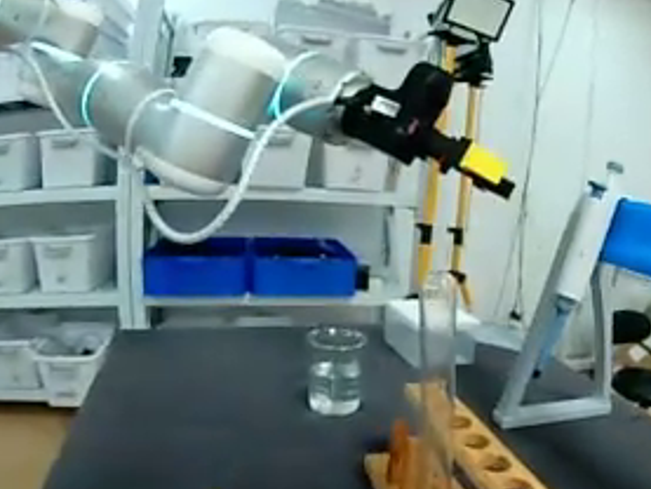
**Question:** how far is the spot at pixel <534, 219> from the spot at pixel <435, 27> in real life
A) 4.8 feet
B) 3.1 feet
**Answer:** A

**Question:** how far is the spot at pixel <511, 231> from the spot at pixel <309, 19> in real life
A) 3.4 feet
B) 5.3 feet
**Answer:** B

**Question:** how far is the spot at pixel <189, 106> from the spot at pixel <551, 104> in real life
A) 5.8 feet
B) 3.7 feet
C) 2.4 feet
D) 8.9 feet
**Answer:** D

